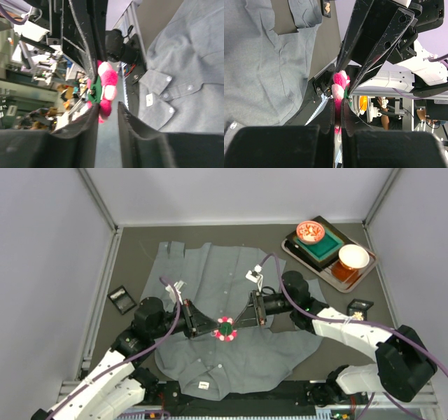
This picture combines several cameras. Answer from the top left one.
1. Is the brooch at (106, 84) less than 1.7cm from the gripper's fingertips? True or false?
false
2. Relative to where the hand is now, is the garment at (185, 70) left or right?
right
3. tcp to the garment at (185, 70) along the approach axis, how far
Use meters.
0.146m
